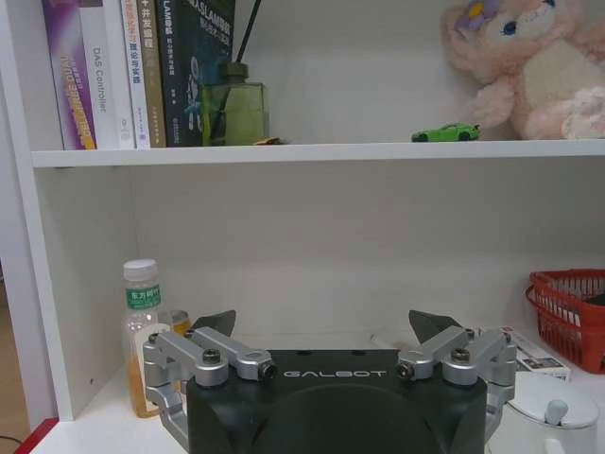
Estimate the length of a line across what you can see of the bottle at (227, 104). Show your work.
Physical size ≈ 8.9 cm
Opposite edges: (202, 104), (266, 104)
Apparent size = 266 - 202 = 64 px
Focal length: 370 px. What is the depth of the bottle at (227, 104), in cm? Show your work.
Depth = focal length * physical size / apparent size = 370 * 8.9 / 64 = 51.5 cm
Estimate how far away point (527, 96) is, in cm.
54.9
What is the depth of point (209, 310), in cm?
70.4
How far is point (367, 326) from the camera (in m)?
0.714
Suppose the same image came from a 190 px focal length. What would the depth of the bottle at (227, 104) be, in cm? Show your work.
Depth = focal length * physical size / apparent size = 190 * 8.9 / 64 = 26.4 cm
